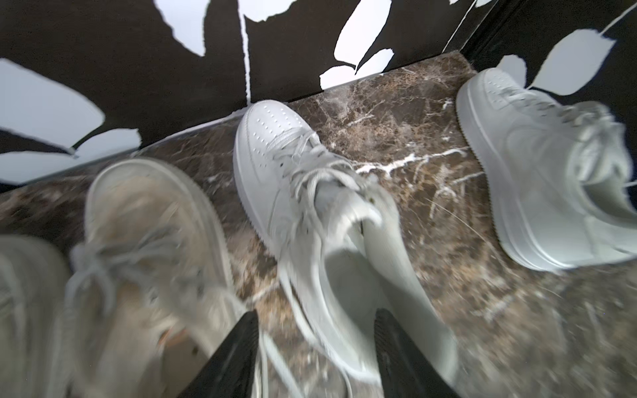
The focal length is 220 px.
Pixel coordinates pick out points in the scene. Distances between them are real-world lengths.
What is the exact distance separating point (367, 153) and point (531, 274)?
9.81 inches

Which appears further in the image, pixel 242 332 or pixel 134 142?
pixel 134 142

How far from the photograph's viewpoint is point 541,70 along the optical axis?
39.7 cm

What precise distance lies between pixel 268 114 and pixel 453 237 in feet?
0.87

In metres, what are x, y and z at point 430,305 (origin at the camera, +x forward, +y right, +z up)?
(0.158, 0.083, -0.075)

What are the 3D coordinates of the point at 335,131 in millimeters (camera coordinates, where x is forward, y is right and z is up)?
(319, 32, 82)

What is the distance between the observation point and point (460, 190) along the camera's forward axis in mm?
312

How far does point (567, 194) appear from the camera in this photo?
0.22m

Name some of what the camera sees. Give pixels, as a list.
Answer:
- white shoe [293,179]

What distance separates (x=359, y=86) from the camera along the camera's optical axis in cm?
35.8

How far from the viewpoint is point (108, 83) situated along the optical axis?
21.3 centimetres

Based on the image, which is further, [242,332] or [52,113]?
[52,113]

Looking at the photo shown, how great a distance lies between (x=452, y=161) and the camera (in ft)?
1.08

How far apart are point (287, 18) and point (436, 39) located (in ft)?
0.98

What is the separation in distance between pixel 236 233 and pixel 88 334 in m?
0.13

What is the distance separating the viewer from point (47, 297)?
0.18m

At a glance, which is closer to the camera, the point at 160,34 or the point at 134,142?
the point at 160,34

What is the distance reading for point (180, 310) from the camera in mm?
144
